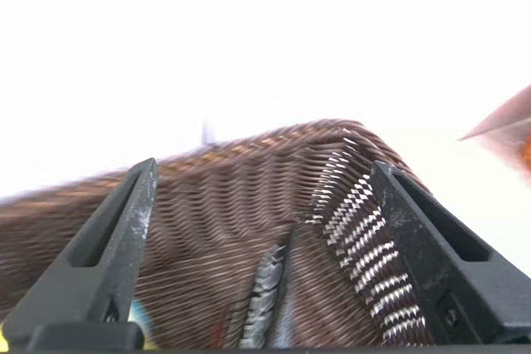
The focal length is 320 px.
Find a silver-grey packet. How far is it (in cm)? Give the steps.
Pixel: (266, 290)
Edges: (251, 293), (276, 299)
Apparent size = sqrt((276 - 251)**2 + (299 - 293)**2) = 26 px
Real size ~ 2.1 cm
Distance from the camera = focal length * real size / apparent size = 320 * 2.1 / 26 = 25.8 cm
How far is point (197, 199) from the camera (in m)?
0.226
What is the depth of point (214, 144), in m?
0.221
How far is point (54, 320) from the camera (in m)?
0.062
